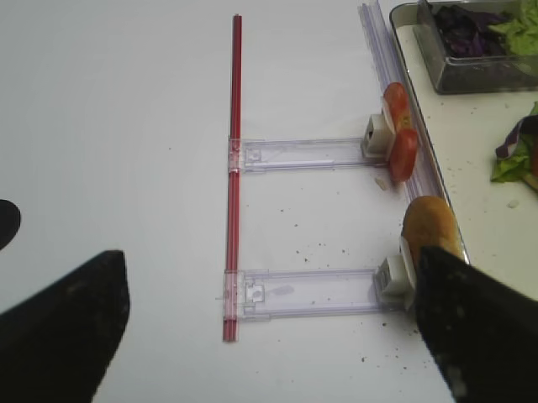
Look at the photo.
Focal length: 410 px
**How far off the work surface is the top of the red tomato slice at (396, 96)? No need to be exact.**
6 cm.

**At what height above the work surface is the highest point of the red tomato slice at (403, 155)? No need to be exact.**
6 cm.

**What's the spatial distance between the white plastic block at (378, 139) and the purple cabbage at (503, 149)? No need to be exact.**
12 cm.

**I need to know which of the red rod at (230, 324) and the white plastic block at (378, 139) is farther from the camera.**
The white plastic block.

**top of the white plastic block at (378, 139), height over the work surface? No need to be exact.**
5 cm.

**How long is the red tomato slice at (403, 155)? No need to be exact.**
5 cm.

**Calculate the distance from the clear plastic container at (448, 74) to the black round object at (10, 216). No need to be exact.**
44 cm.

